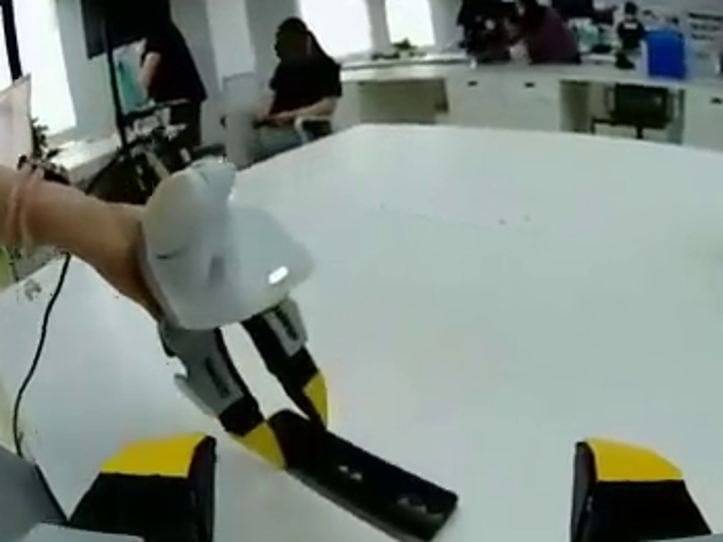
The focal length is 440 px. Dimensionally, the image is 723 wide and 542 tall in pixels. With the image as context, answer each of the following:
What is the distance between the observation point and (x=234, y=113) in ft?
6.803

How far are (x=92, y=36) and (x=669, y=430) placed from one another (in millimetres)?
2296

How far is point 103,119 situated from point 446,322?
12.444 ft

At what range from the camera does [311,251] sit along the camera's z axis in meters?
0.590

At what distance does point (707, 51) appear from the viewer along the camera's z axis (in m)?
1.972

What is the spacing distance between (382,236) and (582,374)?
1.130ft

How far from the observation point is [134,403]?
0.362 m

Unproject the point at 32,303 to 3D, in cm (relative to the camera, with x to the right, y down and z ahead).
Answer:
(-52.0, 6.4, 55.4)

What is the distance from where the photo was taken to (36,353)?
16.82 inches

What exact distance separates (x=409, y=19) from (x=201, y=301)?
16.979 ft

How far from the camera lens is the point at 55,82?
273.8 centimetres

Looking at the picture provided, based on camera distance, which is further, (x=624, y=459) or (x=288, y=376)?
(x=288, y=376)

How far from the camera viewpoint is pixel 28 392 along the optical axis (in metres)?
0.374

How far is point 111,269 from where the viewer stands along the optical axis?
22.0cm

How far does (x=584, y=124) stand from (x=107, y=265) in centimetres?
310.5

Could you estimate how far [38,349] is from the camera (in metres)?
0.435

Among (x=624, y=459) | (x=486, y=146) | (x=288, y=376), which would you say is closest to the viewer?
(x=624, y=459)

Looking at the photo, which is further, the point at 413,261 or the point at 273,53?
the point at 273,53

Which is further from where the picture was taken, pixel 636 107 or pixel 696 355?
pixel 636 107

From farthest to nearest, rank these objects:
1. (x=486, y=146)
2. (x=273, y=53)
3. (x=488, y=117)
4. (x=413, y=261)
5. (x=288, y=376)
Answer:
(x=273, y=53)
(x=488, y=117)
(x=486, y=146)
(x=413, y=261)
(x=288, y=376)

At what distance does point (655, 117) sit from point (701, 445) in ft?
10.182

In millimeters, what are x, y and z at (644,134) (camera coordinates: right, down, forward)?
(2051, -954, 2603)

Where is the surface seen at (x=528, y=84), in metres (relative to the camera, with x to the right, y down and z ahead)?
(0.969, -1.079, 2.273)
